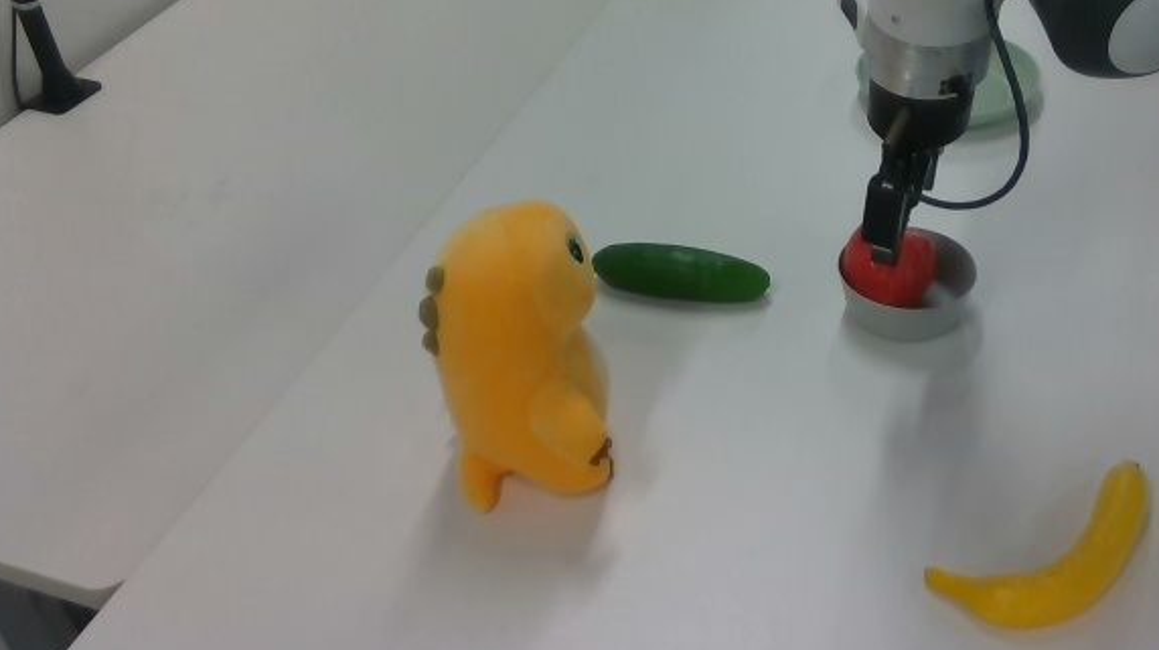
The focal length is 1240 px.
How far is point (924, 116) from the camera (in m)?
0.87
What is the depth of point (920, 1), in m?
0.80
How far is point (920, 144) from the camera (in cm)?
88.9
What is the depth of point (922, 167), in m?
0.92
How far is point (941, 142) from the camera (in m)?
0.89
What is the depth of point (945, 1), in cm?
79.0
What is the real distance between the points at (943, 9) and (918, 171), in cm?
16.2
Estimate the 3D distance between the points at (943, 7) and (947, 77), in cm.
5.9
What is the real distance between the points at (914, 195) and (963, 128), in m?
0.06
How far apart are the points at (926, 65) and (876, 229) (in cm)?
14.9
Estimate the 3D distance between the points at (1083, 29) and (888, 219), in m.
0.22
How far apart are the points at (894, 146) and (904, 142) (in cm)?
1.0
